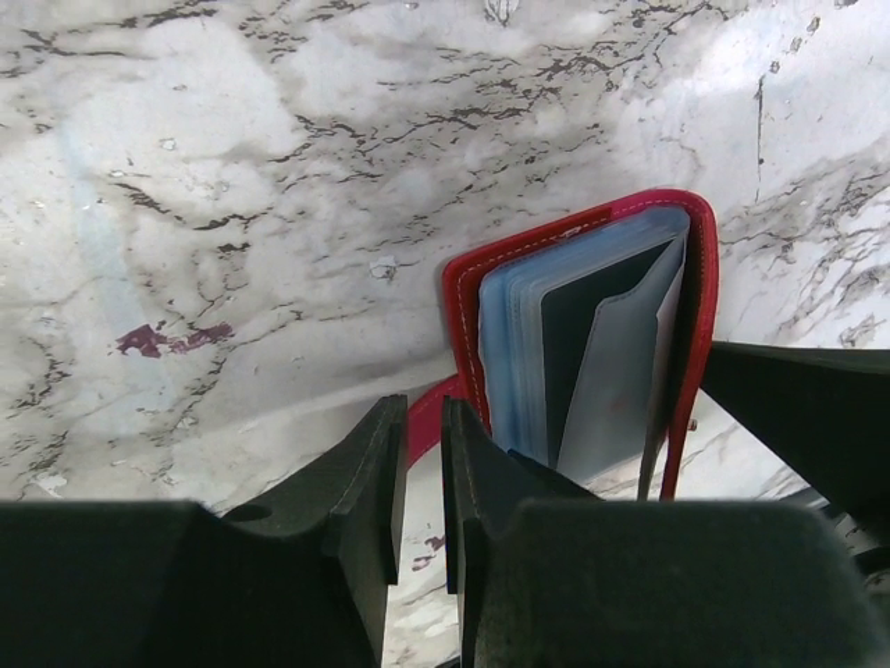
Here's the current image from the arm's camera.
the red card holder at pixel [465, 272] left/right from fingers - 1 cm right
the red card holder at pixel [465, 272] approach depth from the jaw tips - 3 cm
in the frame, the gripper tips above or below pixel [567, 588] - above
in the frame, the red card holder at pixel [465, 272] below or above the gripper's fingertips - above
